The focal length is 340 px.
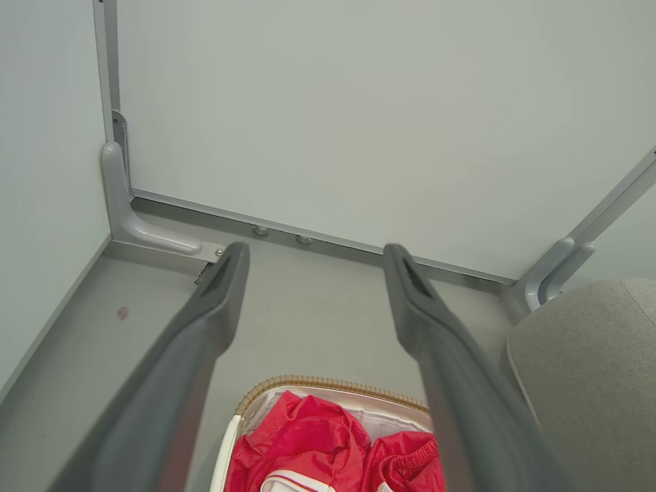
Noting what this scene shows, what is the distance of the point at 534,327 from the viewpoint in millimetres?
584

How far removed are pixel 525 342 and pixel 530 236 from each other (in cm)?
27.8

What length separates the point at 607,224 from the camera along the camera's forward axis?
0.746m

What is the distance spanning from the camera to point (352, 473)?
14.46 inches

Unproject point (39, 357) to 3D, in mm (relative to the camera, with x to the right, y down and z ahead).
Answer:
(-421, 164, 454)

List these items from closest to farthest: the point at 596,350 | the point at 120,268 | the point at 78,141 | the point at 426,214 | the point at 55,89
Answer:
1. the point at 55,89
2. the point at 78,141
3. the point at 596,350
4. the point at 120,268
5. the point at 426,214

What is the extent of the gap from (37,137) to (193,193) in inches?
13.55

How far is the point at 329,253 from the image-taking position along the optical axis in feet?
2.691

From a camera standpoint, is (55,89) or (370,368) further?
(370,368)

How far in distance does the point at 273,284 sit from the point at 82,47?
49.5 cm

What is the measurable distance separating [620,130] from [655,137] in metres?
0.079

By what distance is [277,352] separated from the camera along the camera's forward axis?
0.591m

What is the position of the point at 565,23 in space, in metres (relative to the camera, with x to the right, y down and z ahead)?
(0.344, -0.322, 0.473)

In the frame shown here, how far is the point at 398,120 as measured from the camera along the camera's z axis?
56.8 cm

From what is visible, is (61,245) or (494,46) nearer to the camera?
(61,245)

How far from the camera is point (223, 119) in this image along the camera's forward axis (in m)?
0.551

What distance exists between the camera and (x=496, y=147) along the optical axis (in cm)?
60.9

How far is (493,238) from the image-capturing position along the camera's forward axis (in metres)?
0.762

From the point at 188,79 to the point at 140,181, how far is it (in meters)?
0.236

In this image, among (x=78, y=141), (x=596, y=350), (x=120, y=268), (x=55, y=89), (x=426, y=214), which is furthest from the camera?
(x=426, y=214)

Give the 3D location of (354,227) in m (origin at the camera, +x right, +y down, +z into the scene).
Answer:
(0.058, -0.042, 0.727)

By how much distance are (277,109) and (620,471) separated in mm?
678
